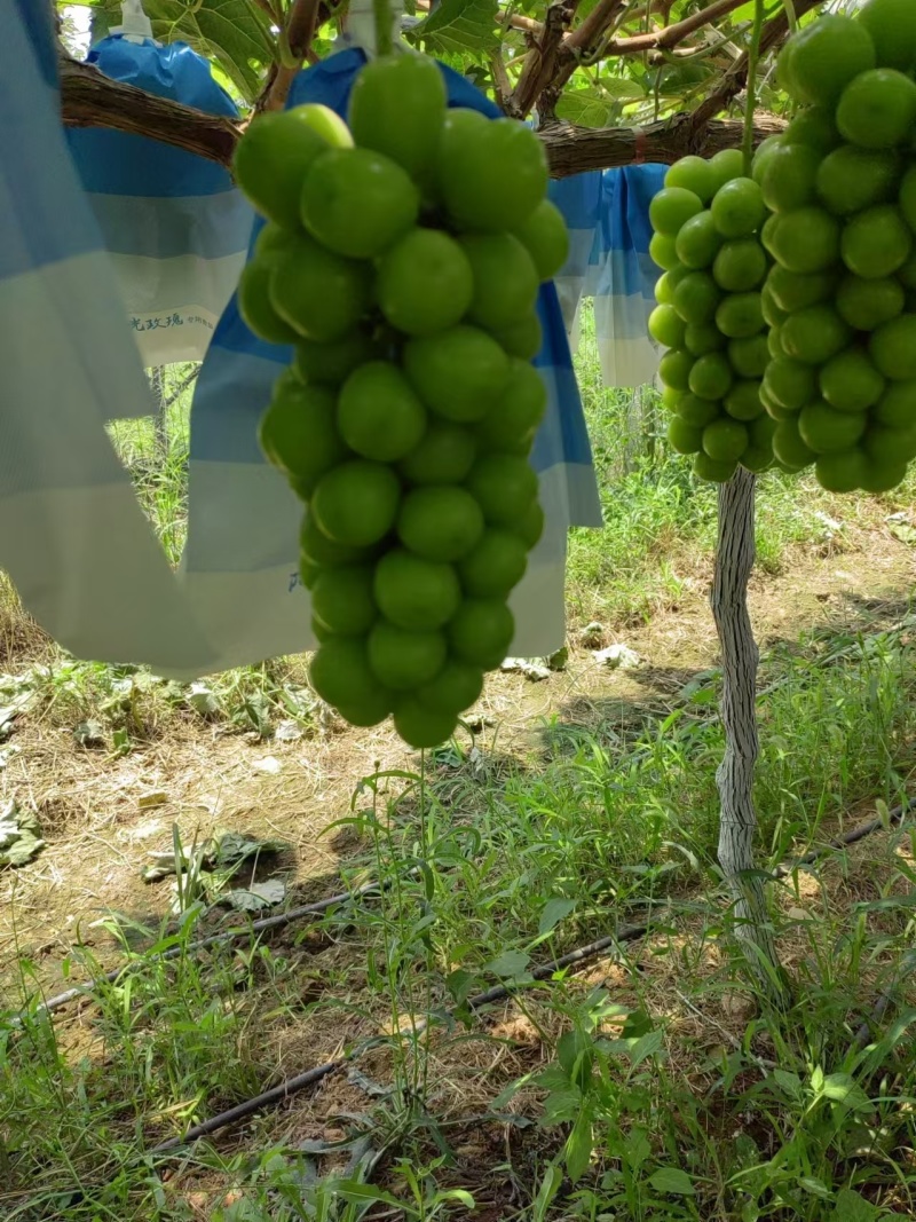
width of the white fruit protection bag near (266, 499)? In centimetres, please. 22.1
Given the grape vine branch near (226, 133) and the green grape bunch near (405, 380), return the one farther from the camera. grape vine branch
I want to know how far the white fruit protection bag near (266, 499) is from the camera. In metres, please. 0.663
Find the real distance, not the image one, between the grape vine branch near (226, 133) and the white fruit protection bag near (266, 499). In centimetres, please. 18.8
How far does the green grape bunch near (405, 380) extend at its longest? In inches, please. 8.6
